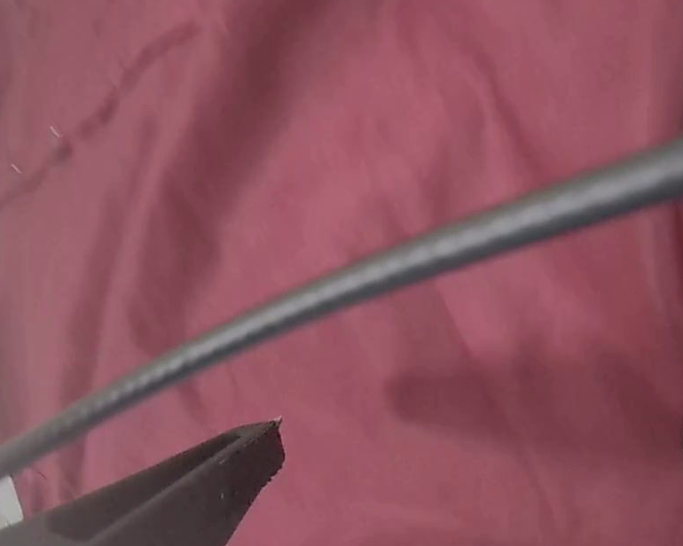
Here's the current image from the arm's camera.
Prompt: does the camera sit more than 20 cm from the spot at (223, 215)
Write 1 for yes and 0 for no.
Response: 0

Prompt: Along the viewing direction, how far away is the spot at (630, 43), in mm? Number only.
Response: 65

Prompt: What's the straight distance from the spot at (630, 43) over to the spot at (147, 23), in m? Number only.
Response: 0.215

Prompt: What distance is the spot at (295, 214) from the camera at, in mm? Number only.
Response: 125

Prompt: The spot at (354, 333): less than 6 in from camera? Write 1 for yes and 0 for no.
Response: 1

